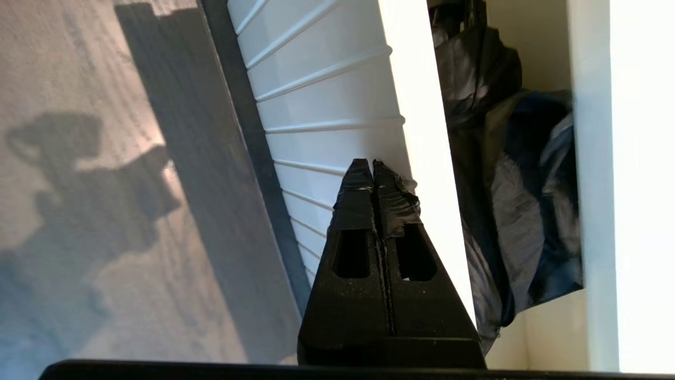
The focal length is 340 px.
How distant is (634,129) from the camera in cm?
17.2

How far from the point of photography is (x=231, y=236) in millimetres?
489

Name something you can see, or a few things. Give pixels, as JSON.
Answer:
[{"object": "umbrella", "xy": [506, 211]}]

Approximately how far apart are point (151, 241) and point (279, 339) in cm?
25.4

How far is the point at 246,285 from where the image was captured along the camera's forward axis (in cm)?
50.9

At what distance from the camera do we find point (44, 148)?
0.376 m

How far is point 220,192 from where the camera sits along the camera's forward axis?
1.549 ft

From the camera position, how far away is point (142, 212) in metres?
0.430

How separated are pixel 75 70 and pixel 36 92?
0.150ft

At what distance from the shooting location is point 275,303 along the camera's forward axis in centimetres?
53.6

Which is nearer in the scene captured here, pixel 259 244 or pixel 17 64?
pixel 17 64

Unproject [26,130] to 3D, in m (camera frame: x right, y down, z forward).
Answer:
(-0.344, -0.066, 0.367)

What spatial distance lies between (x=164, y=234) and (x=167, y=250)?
0.023 metres

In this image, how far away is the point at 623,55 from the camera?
0.161m

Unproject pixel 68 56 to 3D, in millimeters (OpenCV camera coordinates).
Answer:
(-305, -151, 376)

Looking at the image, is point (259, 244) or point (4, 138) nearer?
point (4, 138)

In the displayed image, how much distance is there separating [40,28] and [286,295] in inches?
17.85
